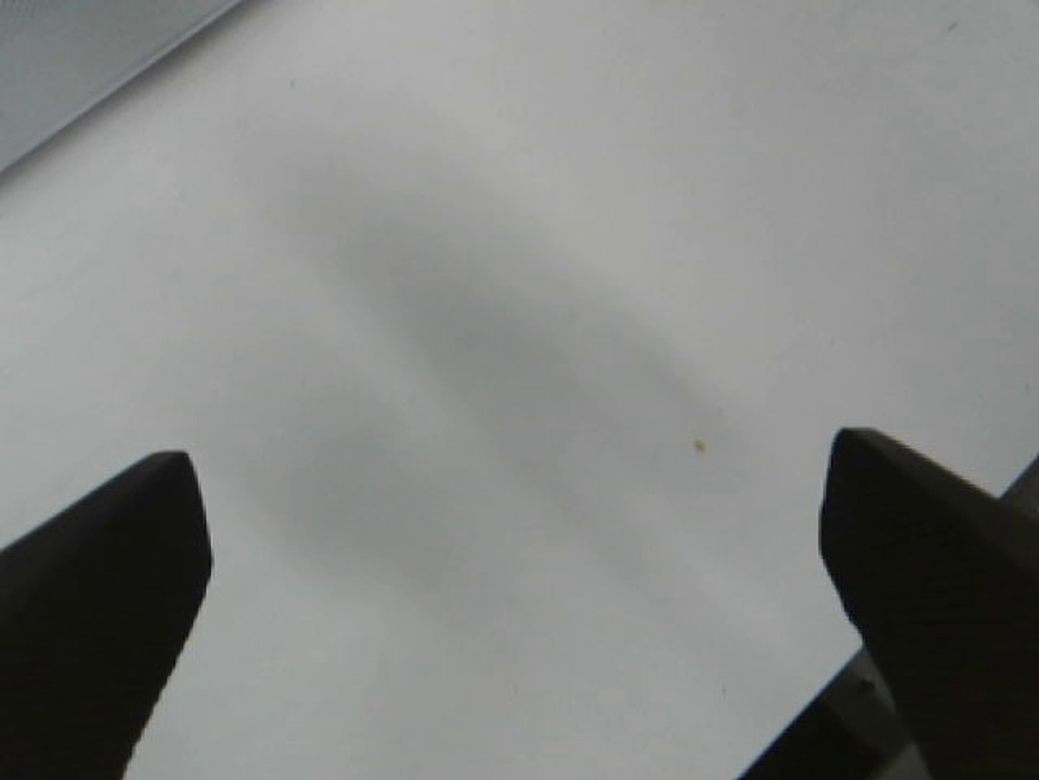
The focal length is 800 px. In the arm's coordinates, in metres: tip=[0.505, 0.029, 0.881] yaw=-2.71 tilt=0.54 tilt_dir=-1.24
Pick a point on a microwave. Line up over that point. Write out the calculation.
Microwave: at (73, 57)
Where the gripper would land: (477, 524)
Gap right in the picture ≈ -0.148 m
Gap up in the picture ≈ 0.164 m
Picture right, in the arm's axes = (cos(yaw), sin(yaw)) = (cos(-2.71), sin(-2.71)) = (-0.908, -0.418)
Picture up, in the arm's axes = (-sin(yaw), cos(yaw)) = (0.418, -0.908)
Move = gap right * picture right + gap up * picture up = -0.148 * (-0.908, -0.418) + 0.164 * (0.418, -0.908) = (0.203, -0.087) m
Target = tip + move = (0.505, 0.029) + (0.203, -0.087) = (0.708, -0.058) m
Distance to move = sqrt(0.203^2 + (-0.087)^2) = 0.221 m
Lined up before moving (within 0.02 m)? 0.221 >= 0.02, so no
